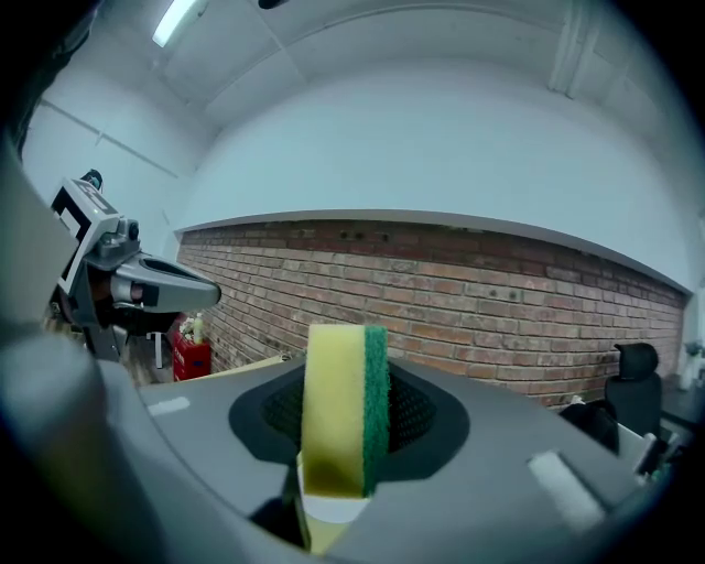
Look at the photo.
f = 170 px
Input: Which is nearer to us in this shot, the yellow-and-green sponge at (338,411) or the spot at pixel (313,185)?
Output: Looks like the yellow-and-green sponge at (338,411).
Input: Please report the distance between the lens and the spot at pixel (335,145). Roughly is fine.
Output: That's 70 cm.
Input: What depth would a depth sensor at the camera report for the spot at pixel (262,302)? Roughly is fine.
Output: I'd estimate 85 cm.
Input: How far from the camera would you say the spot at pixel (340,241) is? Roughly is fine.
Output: Around 75 cm.
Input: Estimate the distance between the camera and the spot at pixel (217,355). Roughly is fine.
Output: I'd estimate 93 cm.
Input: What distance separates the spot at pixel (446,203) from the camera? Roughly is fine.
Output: The spot at pixel (446,203) sits about 49 cm away.
